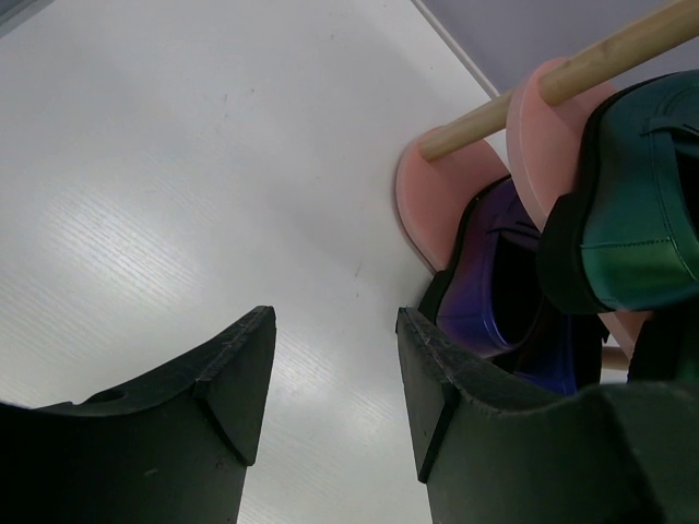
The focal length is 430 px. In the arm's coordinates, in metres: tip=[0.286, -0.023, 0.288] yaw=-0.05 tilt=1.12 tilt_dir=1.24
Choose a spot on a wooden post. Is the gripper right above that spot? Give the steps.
Wooden post: at (568, 66)
Spot straight below the gripper: (200, 328)
Gap right in the picture: about 0.229 m
Gap up in the picture: about 0.200 m
Picture right, in the arm's axes = (cos(yaw), sin(yaw)) = (cos(-0.05), sin(-0.05)) = (0.999, -0.050)
Picture up, in the arm's axes = (-sin(yaw), cos(yaw)) = (0.050, 0.999)
Move = gap right * picture right + gap up * picture up = 0.229 * (0.999, -0.050) + 0.200 * (0.050, 0.999) = (0.239, 0.188) m
Goal = tip + move = (0.286, -0.023) + (0.239, 0.188) = (0.525, 0.165) m
Length of the move = sqrt(0.239^2 + 0.188^2) = 0.304 m
Lined up (within 0.02 m)? 0.304 >= 0.02, so no
